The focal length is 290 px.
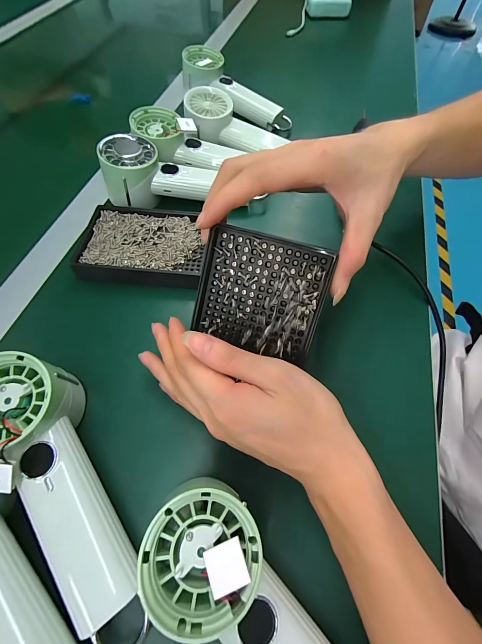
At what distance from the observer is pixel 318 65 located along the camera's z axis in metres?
0.795

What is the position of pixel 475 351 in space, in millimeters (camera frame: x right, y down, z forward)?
(274, 34, 339)

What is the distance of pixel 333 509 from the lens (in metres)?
0.179

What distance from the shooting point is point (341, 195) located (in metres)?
0.193

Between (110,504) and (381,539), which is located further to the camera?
(110,504)

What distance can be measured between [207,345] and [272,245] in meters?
0.083

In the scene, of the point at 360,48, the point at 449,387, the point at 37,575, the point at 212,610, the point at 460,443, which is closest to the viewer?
the point at 212,610

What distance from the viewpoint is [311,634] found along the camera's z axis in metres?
0.164

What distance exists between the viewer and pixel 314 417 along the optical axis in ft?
0.591

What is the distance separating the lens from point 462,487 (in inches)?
11.74

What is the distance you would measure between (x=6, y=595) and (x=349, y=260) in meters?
0.275

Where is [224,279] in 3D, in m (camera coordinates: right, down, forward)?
(-0.013, -0.032, 0.220)

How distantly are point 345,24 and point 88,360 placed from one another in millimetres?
981

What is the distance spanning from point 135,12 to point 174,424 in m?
1.481

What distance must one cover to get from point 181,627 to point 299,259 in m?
0.213

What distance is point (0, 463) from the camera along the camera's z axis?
177 mm

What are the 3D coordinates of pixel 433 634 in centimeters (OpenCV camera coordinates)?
(9.6, 15.7, 14.9)

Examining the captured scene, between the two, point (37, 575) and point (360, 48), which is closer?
point (37, 575)

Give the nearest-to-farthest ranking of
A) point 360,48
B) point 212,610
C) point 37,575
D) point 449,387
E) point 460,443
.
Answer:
point 212,610
point 37,575
point 460,443
point 449,387
point 360,48

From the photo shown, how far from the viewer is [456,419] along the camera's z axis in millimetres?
329

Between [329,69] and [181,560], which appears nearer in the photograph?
[181,560]

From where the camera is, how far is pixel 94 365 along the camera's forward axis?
0.857ft

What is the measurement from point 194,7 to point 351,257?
175.1 cm
